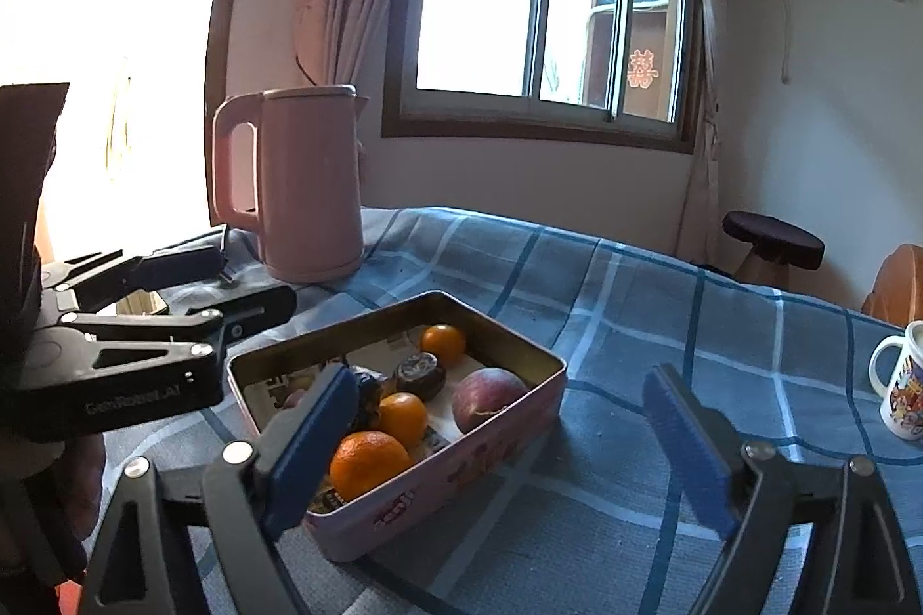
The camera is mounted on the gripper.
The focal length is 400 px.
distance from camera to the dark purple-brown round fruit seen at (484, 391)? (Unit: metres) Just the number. 0.236
